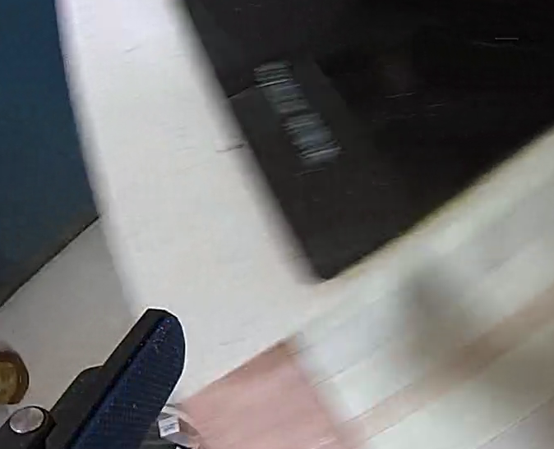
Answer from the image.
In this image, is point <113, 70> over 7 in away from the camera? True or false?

True.

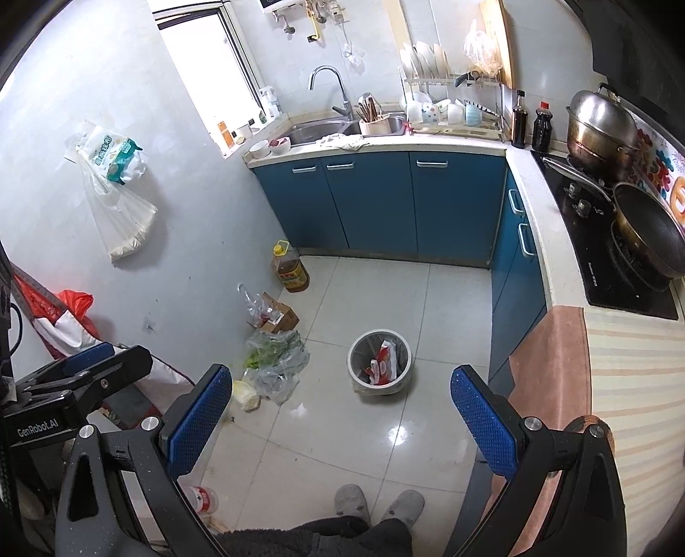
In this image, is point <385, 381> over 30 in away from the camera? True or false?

True.

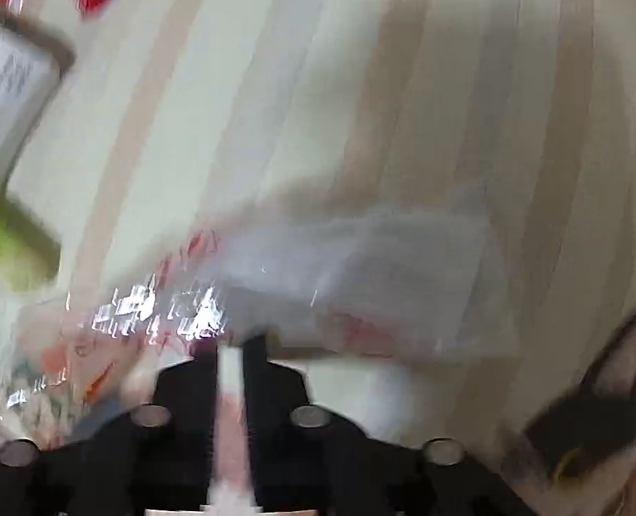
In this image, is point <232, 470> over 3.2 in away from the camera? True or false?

True.

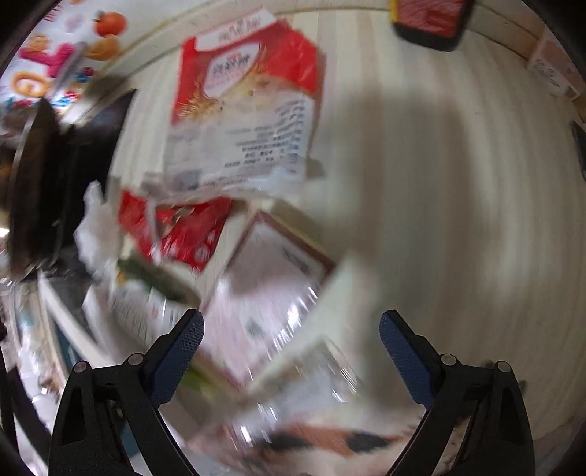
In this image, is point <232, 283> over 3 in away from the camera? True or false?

True.

